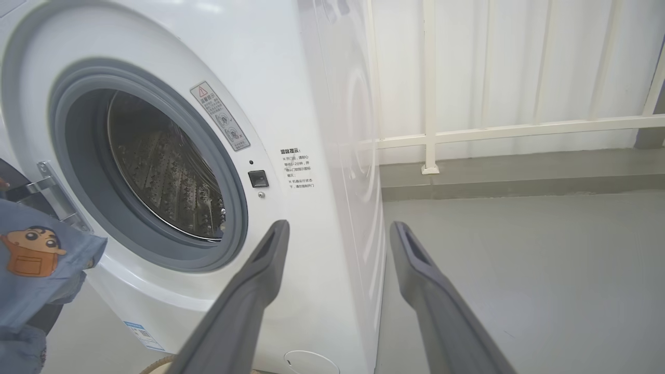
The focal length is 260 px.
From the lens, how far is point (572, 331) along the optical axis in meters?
0.527

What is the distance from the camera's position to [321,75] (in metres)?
0.251

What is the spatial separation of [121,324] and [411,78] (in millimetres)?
1390

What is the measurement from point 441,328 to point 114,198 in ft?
1.955

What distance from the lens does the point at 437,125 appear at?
1141 millimetres

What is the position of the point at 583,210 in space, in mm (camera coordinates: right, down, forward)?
(891, 6, 869)

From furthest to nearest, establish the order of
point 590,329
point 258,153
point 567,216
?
point 567,216 > point 590,329 > point 258,153

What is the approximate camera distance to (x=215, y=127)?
29.8 centimetres

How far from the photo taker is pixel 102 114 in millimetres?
406

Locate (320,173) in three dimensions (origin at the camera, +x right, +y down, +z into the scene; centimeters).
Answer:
(-1.3, -3.7, 27.5)

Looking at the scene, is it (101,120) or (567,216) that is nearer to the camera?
(101,120)

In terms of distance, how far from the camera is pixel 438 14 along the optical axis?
941 mm

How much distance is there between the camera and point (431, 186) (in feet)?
3.578

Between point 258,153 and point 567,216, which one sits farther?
point 567,216

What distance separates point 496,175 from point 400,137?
434 mm

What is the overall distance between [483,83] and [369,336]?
1.071 meters

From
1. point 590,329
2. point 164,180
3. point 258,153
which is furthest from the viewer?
point 164,180

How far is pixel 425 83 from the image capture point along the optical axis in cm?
106.2

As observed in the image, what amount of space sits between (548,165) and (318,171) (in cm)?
120.3

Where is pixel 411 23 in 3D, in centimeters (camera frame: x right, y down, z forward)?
(30.8, -72.3, 97.3)

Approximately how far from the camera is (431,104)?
1063mm

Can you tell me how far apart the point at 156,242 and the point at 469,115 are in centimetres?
120.1

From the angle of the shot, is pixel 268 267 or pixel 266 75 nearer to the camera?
pixel 268 267
